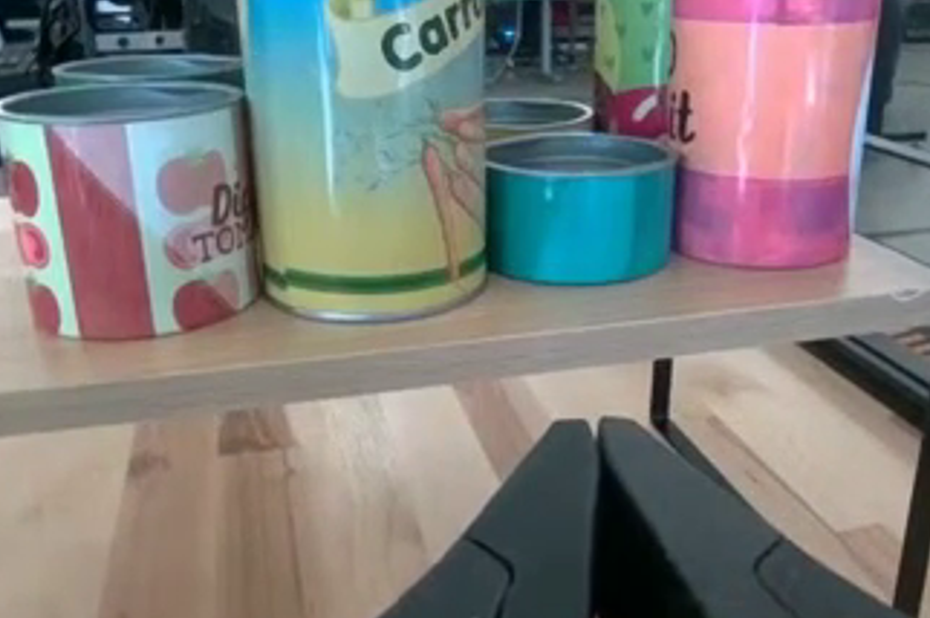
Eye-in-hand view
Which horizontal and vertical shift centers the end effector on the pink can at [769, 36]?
Move 0.064 metres to the right and 0.034 metres up.
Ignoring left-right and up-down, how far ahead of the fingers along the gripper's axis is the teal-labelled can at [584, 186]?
Close to 0.165 metres.
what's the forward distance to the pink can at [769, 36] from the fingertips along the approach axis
I'd say 0.179 metres.
